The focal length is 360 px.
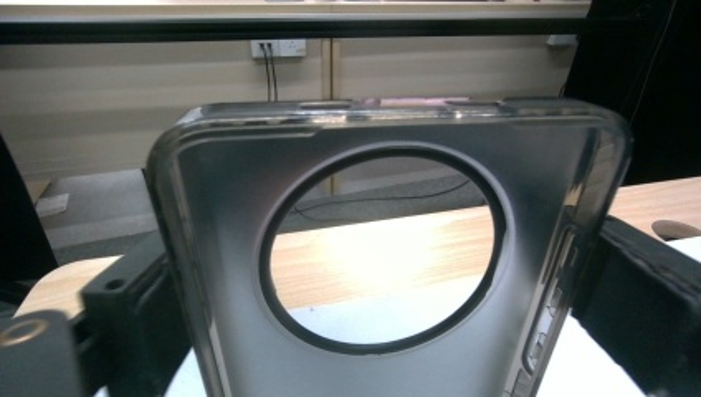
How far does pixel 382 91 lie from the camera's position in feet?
4.389

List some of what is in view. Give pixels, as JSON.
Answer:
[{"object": "socket", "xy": [278, 47]}, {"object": "clear phone case", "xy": [389, 248]}]

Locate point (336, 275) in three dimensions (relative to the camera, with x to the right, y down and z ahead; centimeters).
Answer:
(-0.9, 5.6, 25.9)

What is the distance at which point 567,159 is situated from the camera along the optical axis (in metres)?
0.062

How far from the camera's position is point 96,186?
67.01 inches

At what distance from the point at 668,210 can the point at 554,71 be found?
1.405 meters

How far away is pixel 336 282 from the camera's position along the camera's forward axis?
0.828 ft

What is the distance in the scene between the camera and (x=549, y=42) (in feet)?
4.758

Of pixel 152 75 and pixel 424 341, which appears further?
pixel 152 75

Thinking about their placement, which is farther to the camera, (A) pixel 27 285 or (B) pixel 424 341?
(A) pixel 27 285

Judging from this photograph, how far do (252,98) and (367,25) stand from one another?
0.515 meters

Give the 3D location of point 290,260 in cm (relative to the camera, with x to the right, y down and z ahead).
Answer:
(-4.5, 4.8, 27.5)

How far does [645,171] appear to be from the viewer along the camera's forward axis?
1.262 metres

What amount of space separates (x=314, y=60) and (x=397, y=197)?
0.688 meters

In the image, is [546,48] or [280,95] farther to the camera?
[546,48]

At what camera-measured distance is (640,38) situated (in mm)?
1069

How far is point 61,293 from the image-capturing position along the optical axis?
256 millimetres

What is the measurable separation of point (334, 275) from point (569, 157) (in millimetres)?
213
